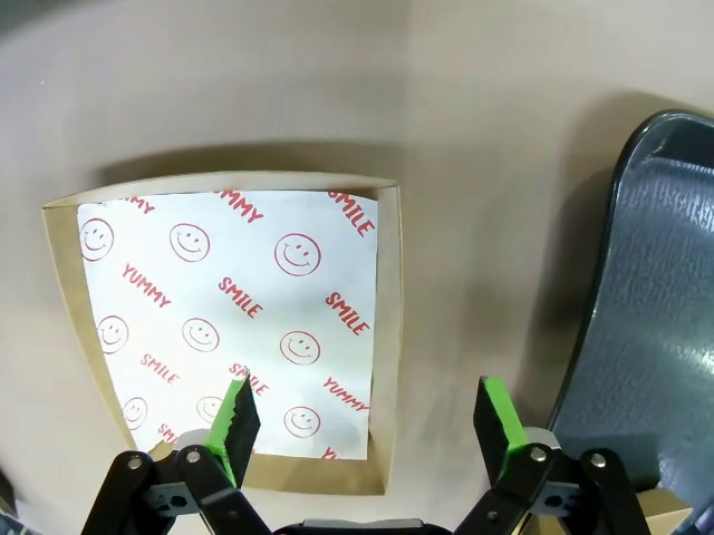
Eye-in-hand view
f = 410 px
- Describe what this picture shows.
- Seen from above, a cardboard box lined with white paper printed with red smiley faces and words sits on a beige surface, with a dark glossy tray to the right and black and green gripper fingers at the bottom.
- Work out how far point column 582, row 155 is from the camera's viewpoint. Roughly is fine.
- 13 cm.
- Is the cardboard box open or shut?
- The cardboard box is open.
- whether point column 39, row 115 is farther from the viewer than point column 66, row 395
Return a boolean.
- False
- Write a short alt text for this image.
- Robot gripper fingers with green tips above a pale surface, near a paper-lined cardboard box and a dark tray.
